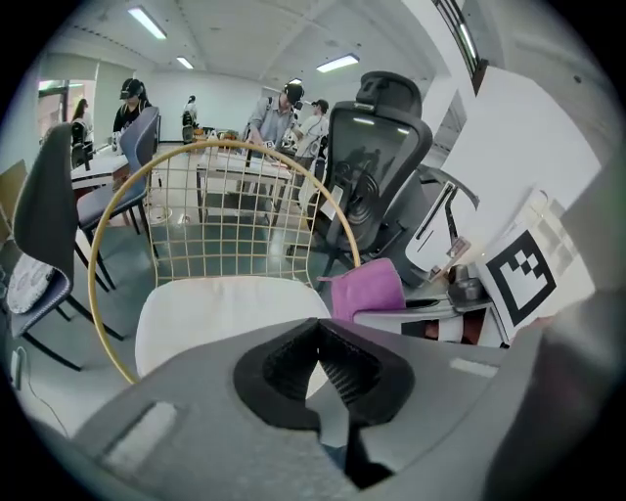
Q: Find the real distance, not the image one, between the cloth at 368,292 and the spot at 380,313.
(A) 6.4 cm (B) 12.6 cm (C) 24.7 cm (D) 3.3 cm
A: (D)
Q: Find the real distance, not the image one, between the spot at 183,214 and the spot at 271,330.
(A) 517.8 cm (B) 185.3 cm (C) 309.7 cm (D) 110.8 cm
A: (B)
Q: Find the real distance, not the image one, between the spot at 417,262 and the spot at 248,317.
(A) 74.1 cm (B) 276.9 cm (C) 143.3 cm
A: (C)
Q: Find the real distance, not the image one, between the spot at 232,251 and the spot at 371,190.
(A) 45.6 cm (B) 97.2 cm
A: (B)
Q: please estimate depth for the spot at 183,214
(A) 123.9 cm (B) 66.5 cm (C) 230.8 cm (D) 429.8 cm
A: (A)
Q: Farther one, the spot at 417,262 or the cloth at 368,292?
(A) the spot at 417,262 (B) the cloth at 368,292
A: (A)
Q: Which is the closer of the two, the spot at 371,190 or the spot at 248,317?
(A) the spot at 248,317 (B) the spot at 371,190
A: (A)
